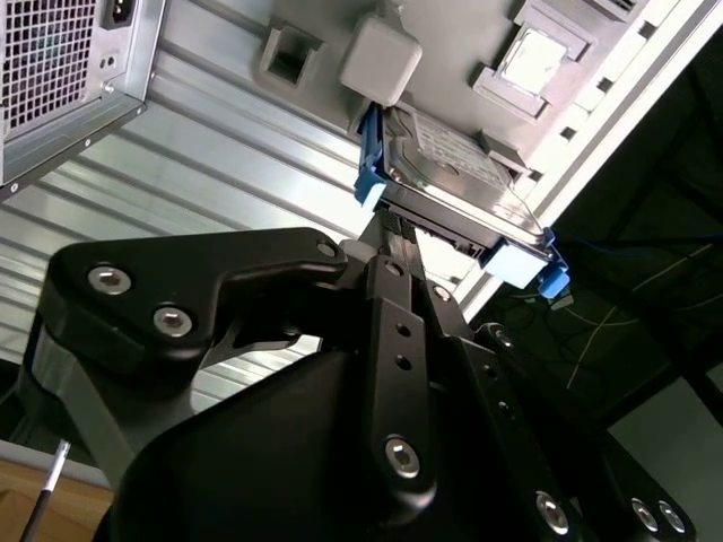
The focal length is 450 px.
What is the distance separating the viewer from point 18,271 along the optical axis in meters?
0.44

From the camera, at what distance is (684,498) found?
1.47 metres

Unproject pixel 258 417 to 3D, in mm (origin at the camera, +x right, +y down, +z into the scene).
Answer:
(-16, 23, 69)

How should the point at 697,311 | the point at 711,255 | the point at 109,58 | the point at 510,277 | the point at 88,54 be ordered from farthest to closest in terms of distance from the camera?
the point at 697,311 → the point at 711,255 → the point at 109,58 → the point at 88,54 → the point at 510,277

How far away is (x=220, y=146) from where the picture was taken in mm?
361

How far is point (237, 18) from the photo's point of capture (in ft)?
1.01

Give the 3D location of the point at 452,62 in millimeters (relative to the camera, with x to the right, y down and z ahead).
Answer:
(65, -145, 312)

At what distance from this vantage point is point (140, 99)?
33.1cm

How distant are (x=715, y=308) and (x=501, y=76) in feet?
5.20

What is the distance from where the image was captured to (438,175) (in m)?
0.23

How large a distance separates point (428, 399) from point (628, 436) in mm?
2034

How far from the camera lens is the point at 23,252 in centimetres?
42.7

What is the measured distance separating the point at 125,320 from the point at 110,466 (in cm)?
2.2

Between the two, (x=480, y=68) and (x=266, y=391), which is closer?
(x=266, y=391)

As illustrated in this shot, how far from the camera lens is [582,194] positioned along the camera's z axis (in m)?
1.24

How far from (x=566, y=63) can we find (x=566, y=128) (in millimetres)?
53

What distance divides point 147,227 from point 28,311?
0.621 ft

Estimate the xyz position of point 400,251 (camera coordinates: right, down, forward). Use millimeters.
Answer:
(13, -6, 143)

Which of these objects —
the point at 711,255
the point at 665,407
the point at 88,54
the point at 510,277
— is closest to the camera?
the point at 510,277

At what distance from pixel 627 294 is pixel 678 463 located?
0.64m

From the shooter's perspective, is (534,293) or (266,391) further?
(534,293)

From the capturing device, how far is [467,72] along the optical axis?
1.034 ft

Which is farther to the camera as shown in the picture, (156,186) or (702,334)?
(702,334)
